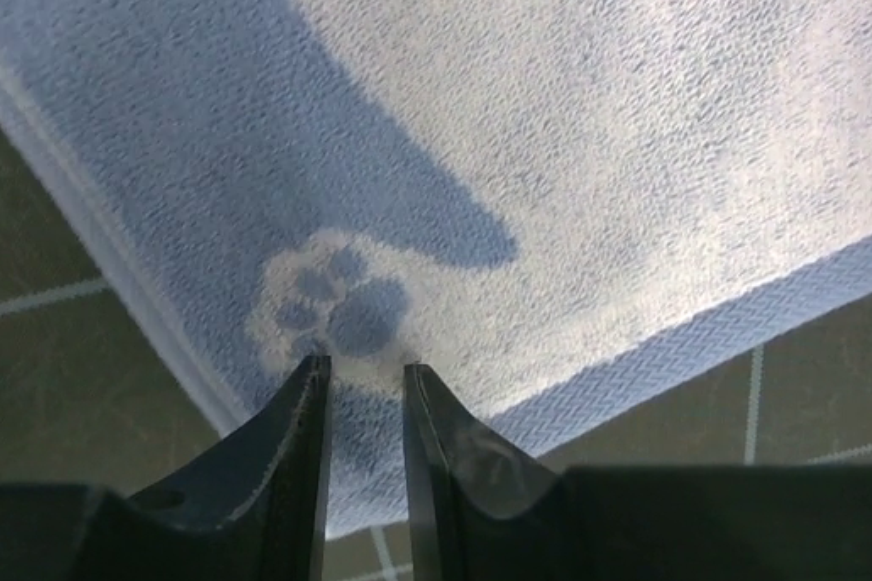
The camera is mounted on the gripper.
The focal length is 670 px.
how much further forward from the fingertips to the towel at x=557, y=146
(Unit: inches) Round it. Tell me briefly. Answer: 1 in forward.
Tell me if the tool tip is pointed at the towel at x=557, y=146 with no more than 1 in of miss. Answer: No.
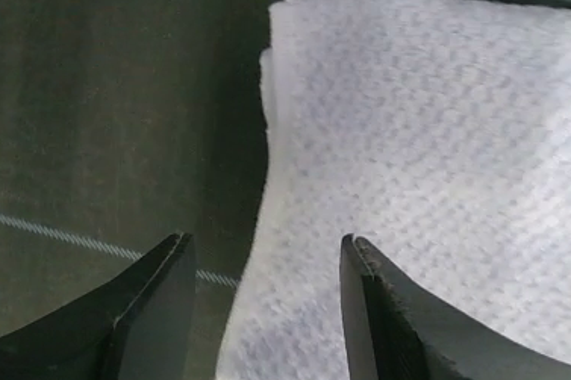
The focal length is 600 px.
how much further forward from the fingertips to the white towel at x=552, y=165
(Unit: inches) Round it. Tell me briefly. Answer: 1 in forward.
